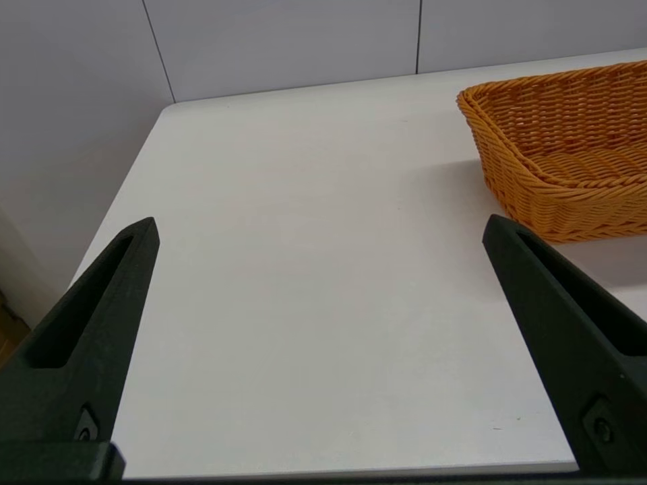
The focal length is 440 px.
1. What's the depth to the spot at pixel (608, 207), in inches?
14.3 in
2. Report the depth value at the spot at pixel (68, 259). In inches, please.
33.4 in
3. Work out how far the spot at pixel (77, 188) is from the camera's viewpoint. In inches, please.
29.1 in
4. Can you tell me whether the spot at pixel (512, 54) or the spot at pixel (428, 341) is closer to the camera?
The spot at pixel (428, 341)
